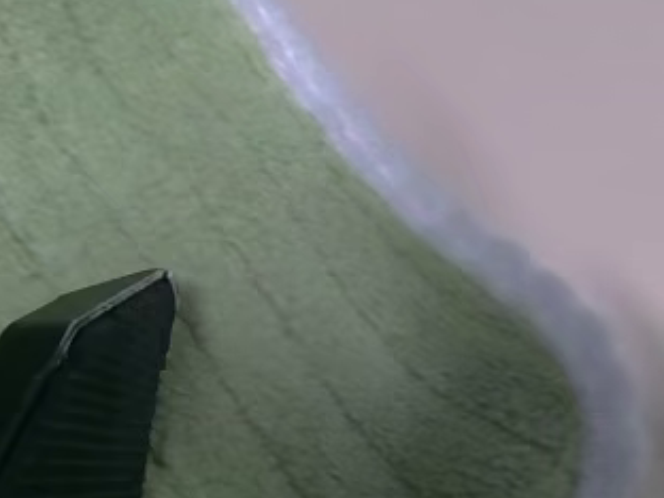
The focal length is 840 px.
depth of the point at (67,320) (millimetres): 76
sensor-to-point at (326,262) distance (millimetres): 117
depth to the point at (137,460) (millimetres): 79
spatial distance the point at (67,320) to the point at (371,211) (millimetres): 58
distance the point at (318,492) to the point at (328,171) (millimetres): 50
